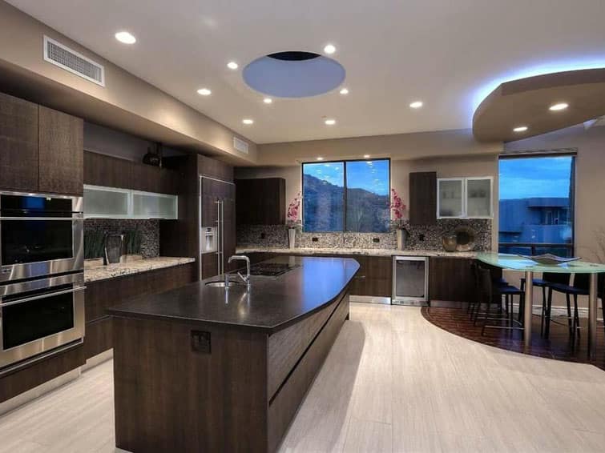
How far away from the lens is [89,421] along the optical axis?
2.31 m

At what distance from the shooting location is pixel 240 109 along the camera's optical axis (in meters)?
4.42

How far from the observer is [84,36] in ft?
8.60

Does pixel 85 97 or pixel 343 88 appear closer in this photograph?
pixel 85 97

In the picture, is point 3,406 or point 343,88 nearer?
point 3,406

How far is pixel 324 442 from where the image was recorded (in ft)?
6.91

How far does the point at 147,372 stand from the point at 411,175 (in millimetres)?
5243

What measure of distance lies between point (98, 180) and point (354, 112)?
3.30 metres

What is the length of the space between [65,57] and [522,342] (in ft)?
17.6

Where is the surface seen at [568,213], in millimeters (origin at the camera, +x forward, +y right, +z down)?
(5529, 4369, -217)

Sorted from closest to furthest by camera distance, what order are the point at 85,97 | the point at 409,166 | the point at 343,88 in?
the point at 85,97, the point at 343,88, the point at 409,166

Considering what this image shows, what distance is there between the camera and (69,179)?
9.32ft

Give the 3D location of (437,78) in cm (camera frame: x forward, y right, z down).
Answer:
(350, 142, -156)

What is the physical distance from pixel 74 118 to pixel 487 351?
4722mm

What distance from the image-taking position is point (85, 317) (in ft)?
9.88

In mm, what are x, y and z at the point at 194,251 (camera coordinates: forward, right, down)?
(4760, -1573, 367)

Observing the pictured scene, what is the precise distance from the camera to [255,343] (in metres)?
1.71

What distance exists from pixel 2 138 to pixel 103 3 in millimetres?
1195

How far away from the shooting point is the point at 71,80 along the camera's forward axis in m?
2.69

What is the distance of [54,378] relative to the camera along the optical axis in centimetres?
274

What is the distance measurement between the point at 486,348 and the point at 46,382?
4289 mm

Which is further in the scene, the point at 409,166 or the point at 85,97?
the point at 409,166

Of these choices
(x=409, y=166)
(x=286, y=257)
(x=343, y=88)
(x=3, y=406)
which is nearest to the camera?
(x=3, y=406)
